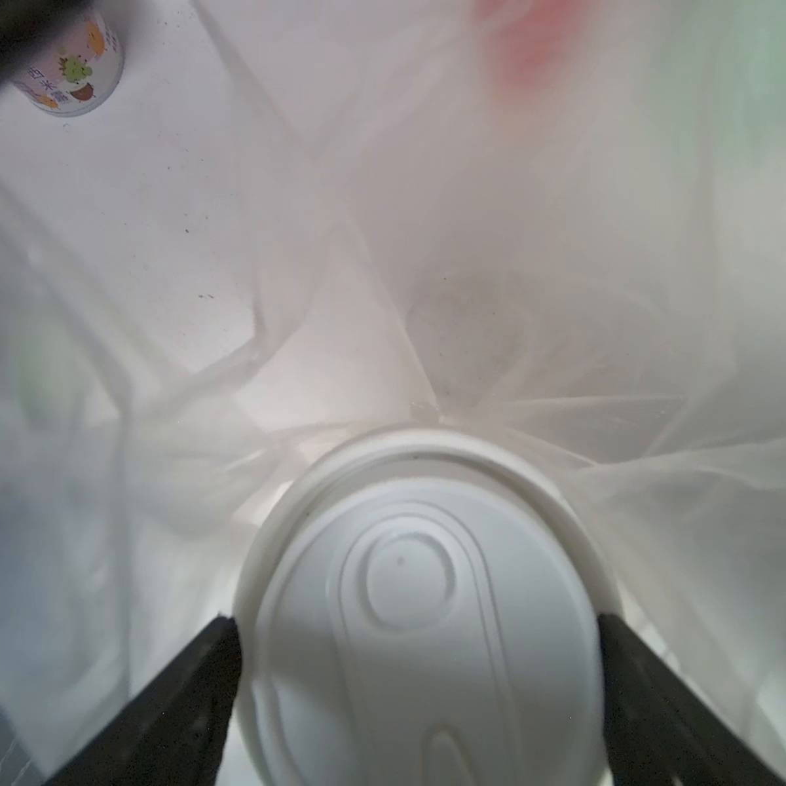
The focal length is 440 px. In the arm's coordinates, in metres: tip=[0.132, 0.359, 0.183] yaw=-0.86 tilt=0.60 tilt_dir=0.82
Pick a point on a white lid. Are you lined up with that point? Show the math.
White lid: pixel (426, 667)
Where the gripper would land if it went straight down: (419, 633)
Gap right in the image ≈ 0.001 m
Gap up in the image ≈ -0.006 m
Image right, in the arm's axes = (cos(yaw), sin(yaw)) = (cos(-0.86), sin(-0.86)) = (0.652, -0.758)
Image up, in the arm's axes = (-sin(yaw), cos(yaw)) = (0.758, 0.652)
Move = gap right × image right + gap up × image up = 0.001 × (0.652, -0.758) + (-0.006) × (0.758, 0.652) = (-0.004, -0.005) m
Goal = tip + move = (0.132, 0.359) + (-0.004, -0.005) = (0.128, 0.354) m
Length of the move = √((-0.004)² + (-0.005)²) = 0.006 m
Lined up (within 0.02 m)? 0.006 < 0.02, so yes
